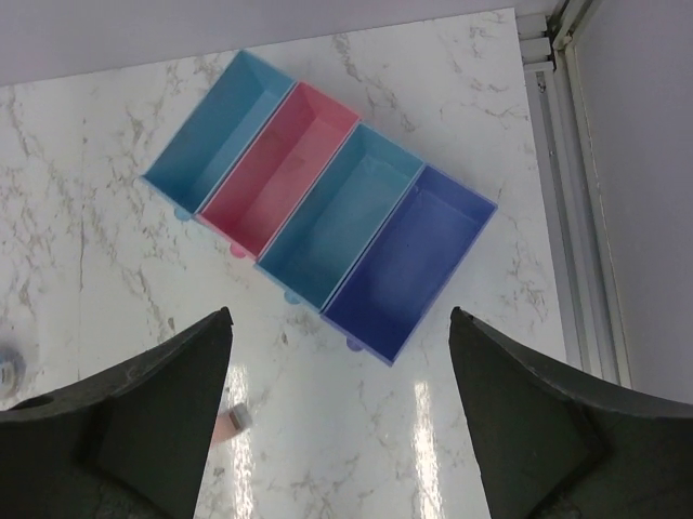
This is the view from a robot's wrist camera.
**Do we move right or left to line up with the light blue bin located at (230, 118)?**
Left!

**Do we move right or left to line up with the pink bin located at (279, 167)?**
Left!

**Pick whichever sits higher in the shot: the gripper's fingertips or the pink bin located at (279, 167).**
The pink bin located at (279, 167) is higher in the shot.

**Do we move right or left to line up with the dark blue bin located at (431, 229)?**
Right!

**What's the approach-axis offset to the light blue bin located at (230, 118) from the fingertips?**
34.0cm in the pointing direction.

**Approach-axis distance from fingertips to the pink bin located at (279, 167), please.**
Looks like 30.2cm.

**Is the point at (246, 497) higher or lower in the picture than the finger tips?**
The point at (246, 497) is lower in the picture.

